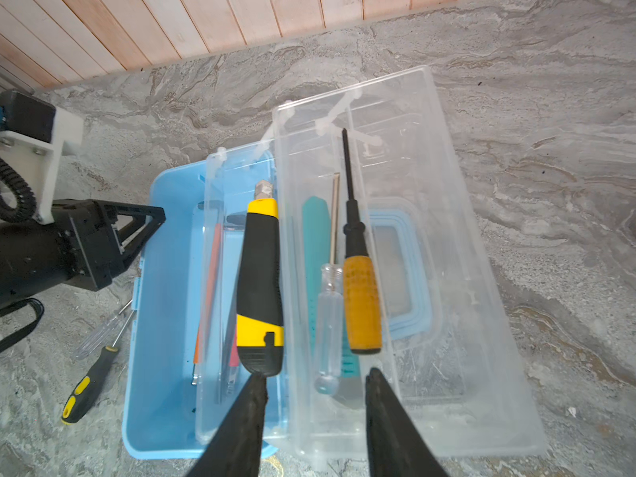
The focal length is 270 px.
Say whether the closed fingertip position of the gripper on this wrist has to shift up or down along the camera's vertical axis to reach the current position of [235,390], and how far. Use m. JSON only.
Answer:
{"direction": "down", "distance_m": 0.085}

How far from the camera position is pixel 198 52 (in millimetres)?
500

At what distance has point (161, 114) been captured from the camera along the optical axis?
448mm

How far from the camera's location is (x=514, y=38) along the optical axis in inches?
13.38

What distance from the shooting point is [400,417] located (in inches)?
2.82

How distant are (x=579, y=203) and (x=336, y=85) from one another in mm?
310

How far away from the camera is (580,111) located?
29.7 cm

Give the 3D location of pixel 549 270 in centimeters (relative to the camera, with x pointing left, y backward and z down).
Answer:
(-22.0, -26.1, 2.9)

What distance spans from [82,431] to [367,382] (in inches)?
16.49

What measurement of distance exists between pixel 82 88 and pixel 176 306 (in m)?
0.529

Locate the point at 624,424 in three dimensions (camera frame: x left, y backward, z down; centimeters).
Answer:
(-24.2, -22.1, 13.7)

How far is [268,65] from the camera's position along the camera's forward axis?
423mm

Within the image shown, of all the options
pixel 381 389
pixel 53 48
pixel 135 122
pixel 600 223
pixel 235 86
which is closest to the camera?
pixel 381 389

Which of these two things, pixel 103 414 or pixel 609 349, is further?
pixel 103 414

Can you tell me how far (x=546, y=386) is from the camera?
23.8 centimetres

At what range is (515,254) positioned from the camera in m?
0.271

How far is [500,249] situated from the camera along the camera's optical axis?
275mm

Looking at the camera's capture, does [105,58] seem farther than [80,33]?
Yes

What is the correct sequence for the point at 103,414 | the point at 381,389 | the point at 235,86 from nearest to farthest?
the point at 381,389, the point at 103,414, the point at 235,86

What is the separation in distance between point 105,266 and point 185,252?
0.115 metres

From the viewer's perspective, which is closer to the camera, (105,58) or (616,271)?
(616,271)

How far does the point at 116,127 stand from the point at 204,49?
0.694ft

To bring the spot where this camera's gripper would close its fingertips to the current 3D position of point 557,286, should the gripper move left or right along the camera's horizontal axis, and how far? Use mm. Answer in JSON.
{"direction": "right", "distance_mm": 227}

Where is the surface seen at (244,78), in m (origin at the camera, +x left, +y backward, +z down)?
(0.120, -0.425, -0.243)

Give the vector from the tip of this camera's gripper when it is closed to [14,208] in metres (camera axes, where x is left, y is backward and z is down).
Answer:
(0.224, -0.097, -0.071)

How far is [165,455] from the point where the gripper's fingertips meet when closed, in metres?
0.218

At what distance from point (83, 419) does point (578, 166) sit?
24.58 inches
